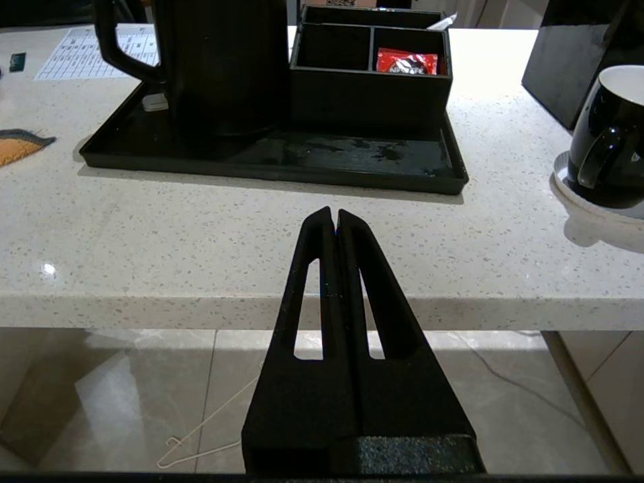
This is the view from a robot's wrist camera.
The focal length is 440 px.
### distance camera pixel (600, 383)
roughly 1107 mm

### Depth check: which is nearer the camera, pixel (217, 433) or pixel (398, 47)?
pixel (398, 47)

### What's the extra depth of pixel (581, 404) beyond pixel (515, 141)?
roughly 688 mm

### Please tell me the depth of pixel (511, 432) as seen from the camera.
roughly 1119 mm

